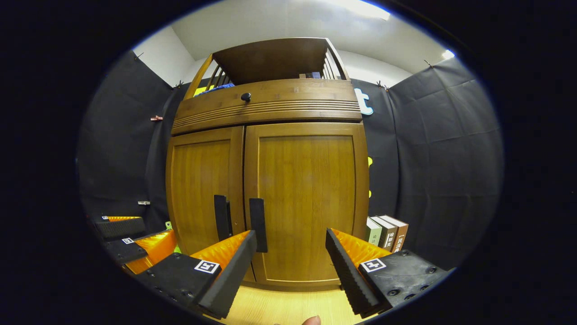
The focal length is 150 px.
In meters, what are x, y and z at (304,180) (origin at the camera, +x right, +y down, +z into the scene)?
(0.033, 0.036, 0.307)

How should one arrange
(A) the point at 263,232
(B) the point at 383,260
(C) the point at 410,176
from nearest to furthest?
(B) the point at 383,260 < (A) the point at 263,232 < (C) the point at 410,176

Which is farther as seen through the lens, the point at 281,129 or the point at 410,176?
the point at 410,176

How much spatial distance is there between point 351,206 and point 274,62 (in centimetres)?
85.6

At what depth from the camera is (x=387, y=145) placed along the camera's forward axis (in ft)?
2.903

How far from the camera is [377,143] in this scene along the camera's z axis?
0.890m

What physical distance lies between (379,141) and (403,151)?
0.219 m

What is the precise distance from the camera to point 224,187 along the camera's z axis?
1.059ft

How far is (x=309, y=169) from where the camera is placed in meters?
0.309

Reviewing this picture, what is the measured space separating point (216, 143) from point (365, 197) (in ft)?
1.284

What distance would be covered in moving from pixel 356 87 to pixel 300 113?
103.3cm

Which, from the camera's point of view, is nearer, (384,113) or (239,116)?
(239,116)

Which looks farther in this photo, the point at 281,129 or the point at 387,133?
the point at 387,133

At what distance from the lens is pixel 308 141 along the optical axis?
1.033 feet

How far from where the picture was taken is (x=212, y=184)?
0.327m

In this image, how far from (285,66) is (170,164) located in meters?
0.795

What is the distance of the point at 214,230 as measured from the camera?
0.315m

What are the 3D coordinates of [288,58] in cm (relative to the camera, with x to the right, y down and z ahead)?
(-0.7, -66.1, 57.9)

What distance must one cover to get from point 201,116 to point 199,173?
0.193m

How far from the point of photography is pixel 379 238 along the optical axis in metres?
0.356

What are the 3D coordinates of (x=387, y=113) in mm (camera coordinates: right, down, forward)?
(805, -494, 917)

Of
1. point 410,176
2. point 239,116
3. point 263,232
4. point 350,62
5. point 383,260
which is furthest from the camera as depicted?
point 350,62

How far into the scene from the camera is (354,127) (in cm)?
30.6
